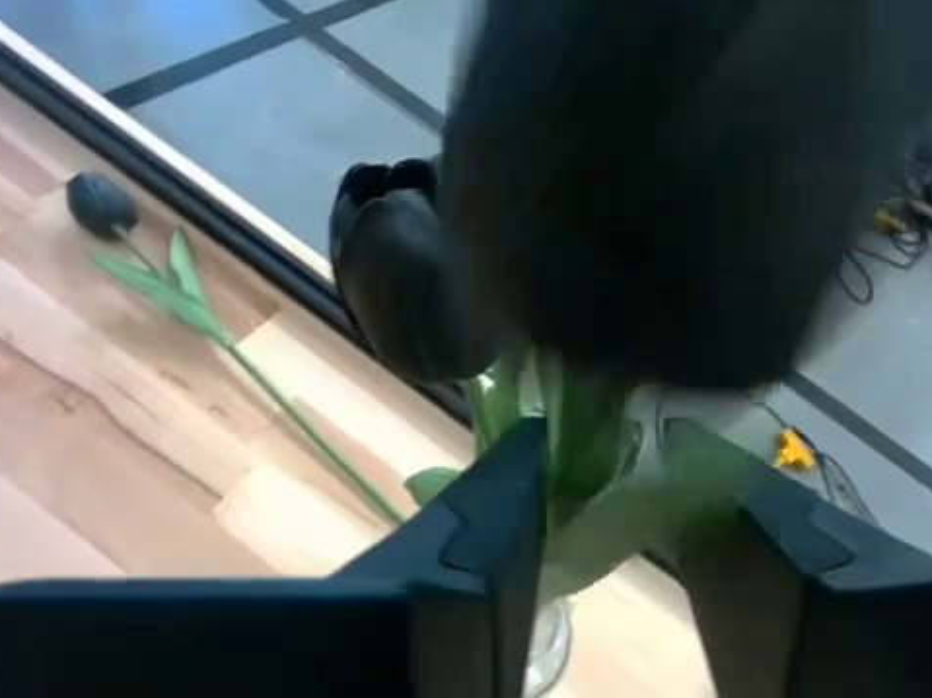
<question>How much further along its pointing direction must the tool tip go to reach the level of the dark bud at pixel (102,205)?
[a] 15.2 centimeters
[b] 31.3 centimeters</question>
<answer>b</answer>
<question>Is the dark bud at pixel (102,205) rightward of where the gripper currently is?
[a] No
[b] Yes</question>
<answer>a</answer>
